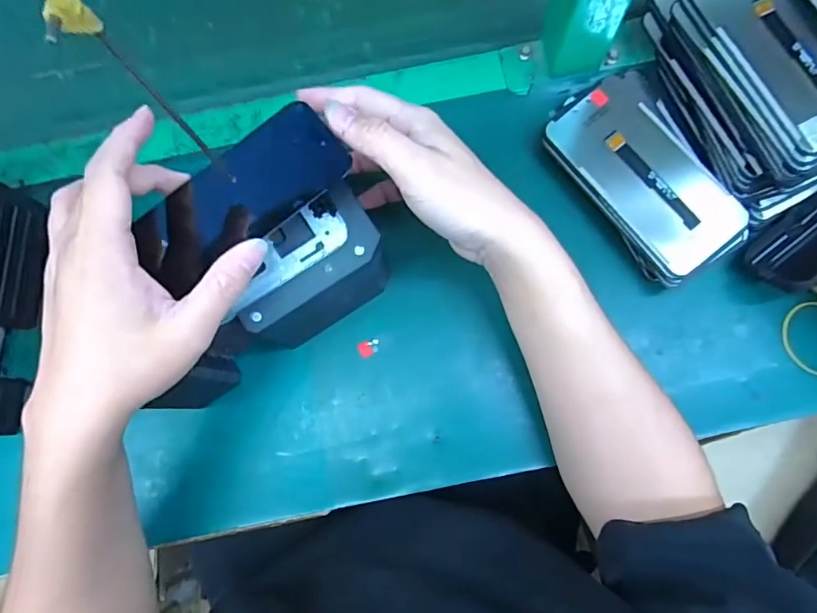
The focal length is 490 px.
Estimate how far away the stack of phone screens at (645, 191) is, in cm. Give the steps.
Endpoints: (579, 94), (709, 262)
Real size ≈ 16.5 cm
Apparent size = √((709 − 579)² + (262 − 94)²) = 212 px
Distance from the camera = focal length × real size / apparent size = 490 × 16.5 / 212 = 38.1 cm
